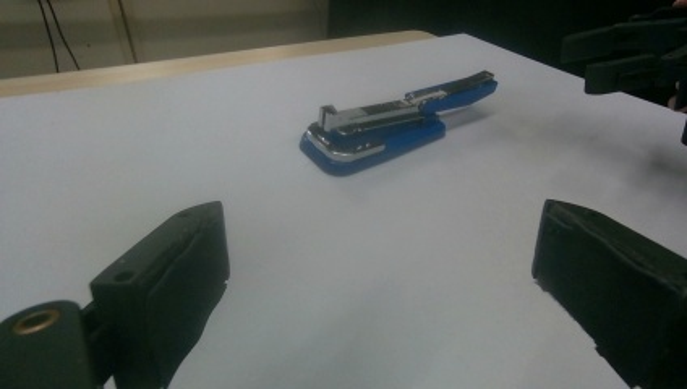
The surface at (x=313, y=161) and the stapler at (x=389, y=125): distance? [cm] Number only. 7.0
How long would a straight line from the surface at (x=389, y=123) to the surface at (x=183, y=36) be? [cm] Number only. 140.0
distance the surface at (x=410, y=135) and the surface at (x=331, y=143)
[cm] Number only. 7.7
